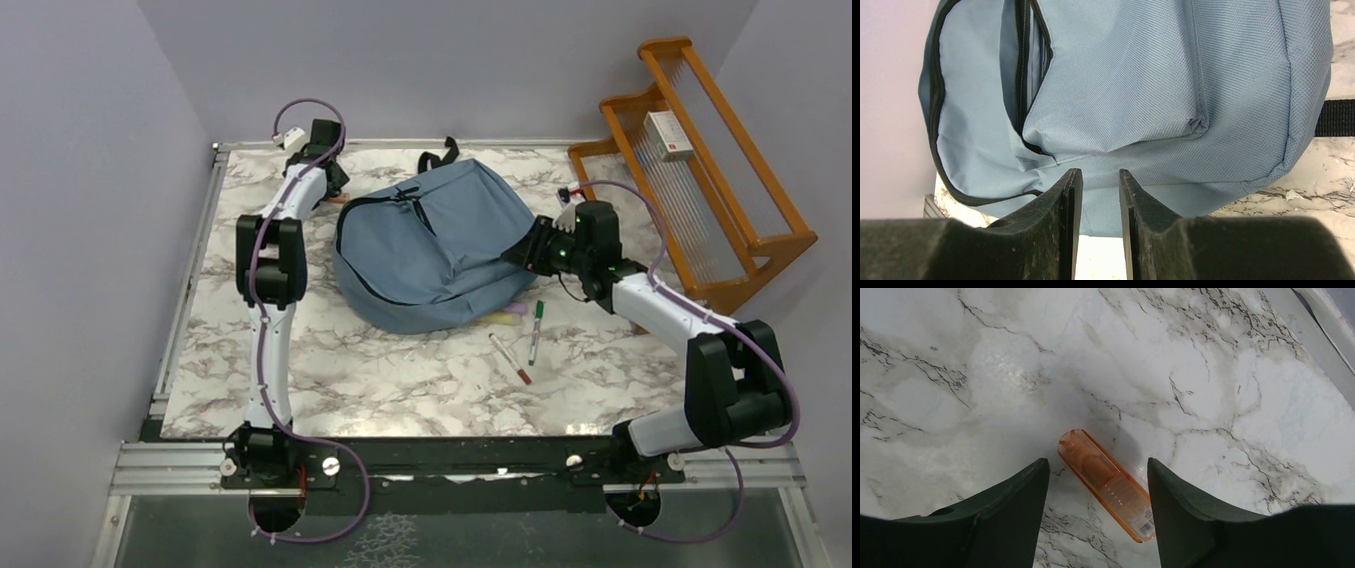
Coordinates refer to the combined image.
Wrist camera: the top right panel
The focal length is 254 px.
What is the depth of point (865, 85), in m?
0.563
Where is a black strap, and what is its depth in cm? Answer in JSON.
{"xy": [1335, 116], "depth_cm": 17.1}
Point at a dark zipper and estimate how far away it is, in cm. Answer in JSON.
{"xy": [1020, 76], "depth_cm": 24.9}
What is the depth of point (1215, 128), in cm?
15.0
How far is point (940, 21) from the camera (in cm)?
33.0
